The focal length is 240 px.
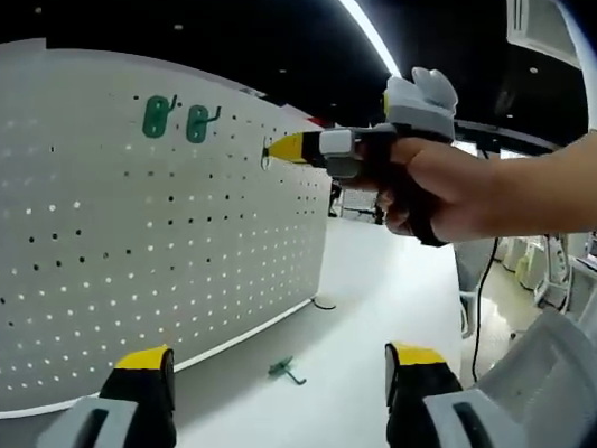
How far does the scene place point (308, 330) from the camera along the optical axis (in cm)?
40.2

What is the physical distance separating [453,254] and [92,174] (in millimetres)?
1449

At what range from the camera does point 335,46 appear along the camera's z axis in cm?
246.2

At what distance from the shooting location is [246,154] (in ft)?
0.986

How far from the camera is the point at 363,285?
0.647 meters

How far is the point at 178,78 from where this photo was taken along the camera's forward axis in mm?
197

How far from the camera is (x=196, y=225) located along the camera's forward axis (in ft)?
0.841

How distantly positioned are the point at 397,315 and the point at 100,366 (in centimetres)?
55.0

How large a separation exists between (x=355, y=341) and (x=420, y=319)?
0.632 feet

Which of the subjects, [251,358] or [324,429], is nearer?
[324,429]

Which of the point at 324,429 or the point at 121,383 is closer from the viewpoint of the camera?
the point at 121,383

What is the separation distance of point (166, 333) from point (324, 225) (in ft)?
1.217

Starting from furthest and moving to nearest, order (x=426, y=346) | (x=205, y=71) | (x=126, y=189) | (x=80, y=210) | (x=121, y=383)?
(x=205, y=71) > (x=426, y=346) > (x=126, y=189) > (x=80, y=210) > (x=121, y=383)

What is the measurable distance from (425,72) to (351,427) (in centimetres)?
37.7

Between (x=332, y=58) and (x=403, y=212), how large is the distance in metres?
3.486

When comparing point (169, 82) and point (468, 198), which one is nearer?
point (468, 198)

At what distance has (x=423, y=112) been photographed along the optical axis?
167 mm

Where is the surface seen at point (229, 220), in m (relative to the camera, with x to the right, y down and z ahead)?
(-0.089, -0.006, 0.296)

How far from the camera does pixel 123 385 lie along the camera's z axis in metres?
0.051

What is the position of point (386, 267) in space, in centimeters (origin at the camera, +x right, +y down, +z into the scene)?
(33.1, 15.5, 82.8)

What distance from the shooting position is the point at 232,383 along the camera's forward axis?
251 millimetres

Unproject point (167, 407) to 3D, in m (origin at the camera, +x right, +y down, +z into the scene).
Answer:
(-0.046, 0.066, 0.056)

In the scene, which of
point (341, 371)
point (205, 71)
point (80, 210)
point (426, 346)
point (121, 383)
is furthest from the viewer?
point (205, 71)
